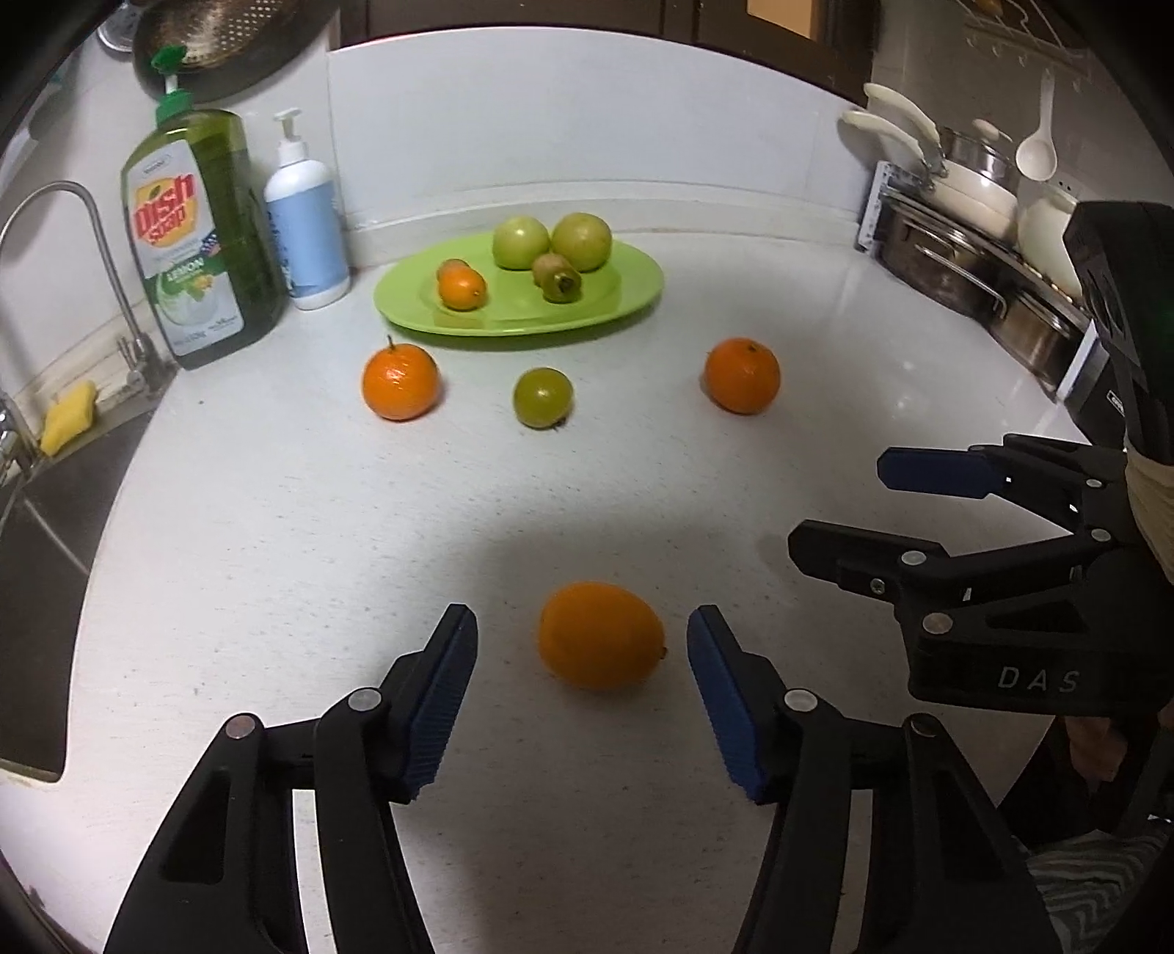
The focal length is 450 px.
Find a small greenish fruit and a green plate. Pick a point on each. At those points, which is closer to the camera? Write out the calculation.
Small greenish fruit: at (544, 395), depth: about 20.3 cm
Green plate: at (629, 282), depth: about 31.3 cm
Comparison: 20.3 < 31.3
Answer: small greenish fruit
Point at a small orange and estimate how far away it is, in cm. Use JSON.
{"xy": [743, 376], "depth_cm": 21.2}
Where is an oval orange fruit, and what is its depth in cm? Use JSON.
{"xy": [401, 376], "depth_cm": 20.0}
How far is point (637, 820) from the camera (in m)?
0.109
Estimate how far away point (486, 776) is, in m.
0.117
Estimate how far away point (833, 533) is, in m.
0.119
